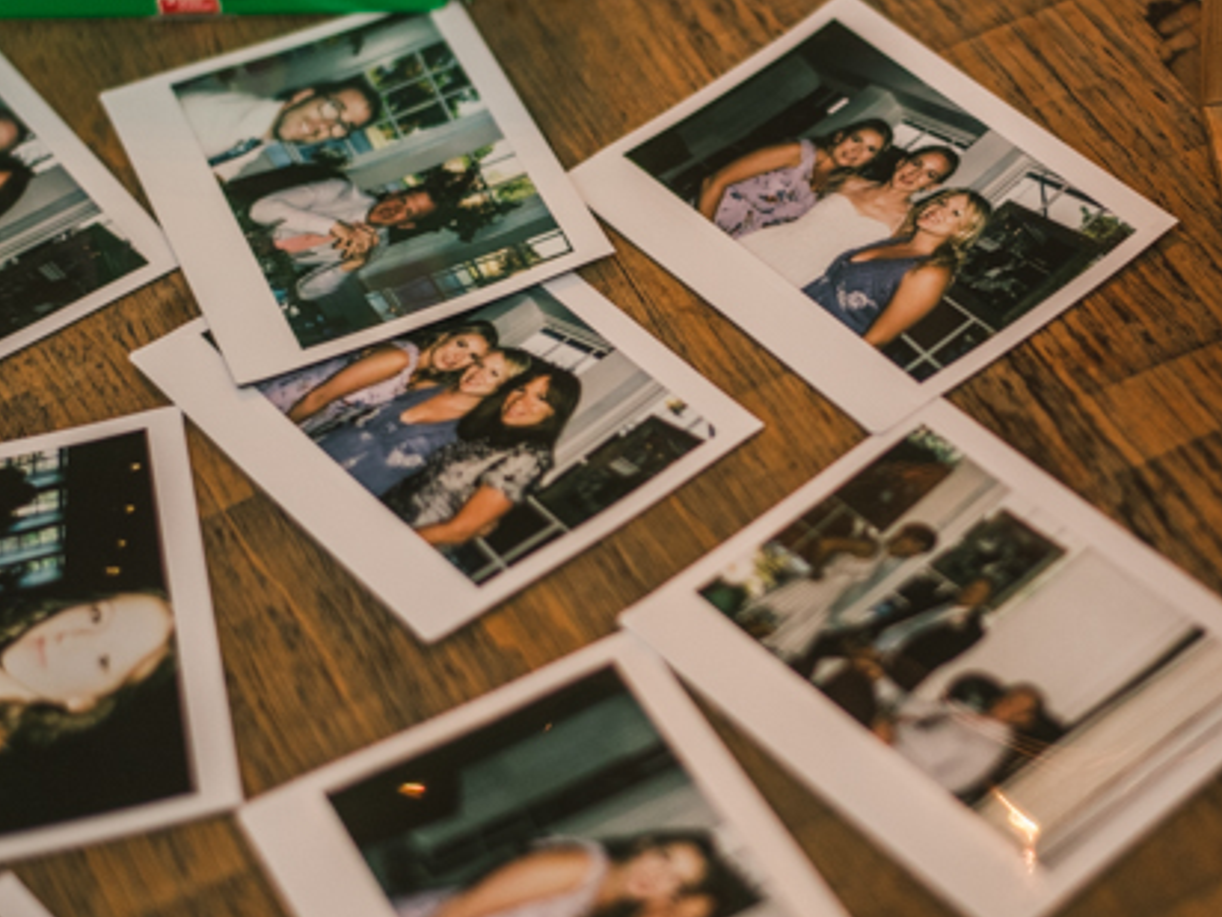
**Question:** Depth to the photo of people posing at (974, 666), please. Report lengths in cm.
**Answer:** Its depth is about 53.6 cm.

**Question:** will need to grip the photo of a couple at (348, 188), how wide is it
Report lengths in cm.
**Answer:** I'd estimate 8.8 cm.

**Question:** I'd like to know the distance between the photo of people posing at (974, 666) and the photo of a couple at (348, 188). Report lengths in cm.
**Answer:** 17.3 cm

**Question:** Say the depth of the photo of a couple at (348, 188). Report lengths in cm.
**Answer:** Roughly 61.5 cm.

